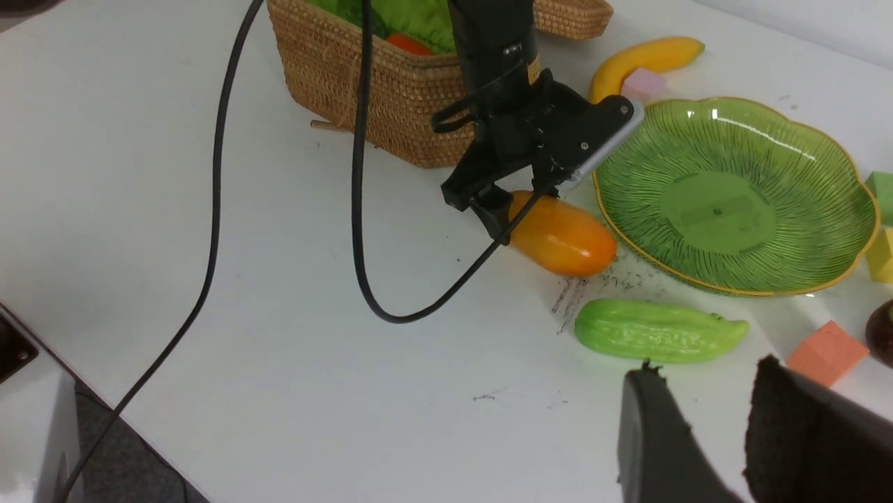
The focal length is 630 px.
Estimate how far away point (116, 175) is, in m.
0.668
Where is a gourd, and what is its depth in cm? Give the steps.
Location: (656, 330)
Edge pixels: (574, 321), (737, 344)
Apparent size = sqrt((737 - 574)**2 + (344 - 321)**2) = 165 px
Real size ~ 12.4 cm
Depth = focal length * real size / apparent size = 630 * 12.4 / 165 = 47.3 cm
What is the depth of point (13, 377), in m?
0.529
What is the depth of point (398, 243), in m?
0.601
